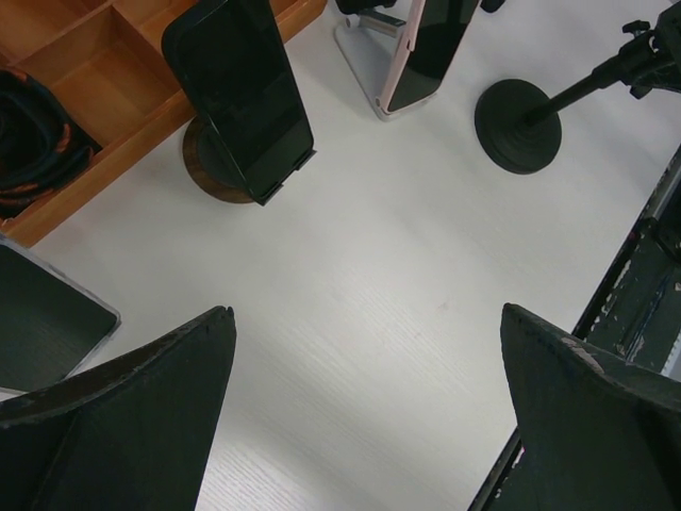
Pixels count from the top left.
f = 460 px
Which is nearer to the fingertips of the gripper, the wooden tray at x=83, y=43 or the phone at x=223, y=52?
The phone
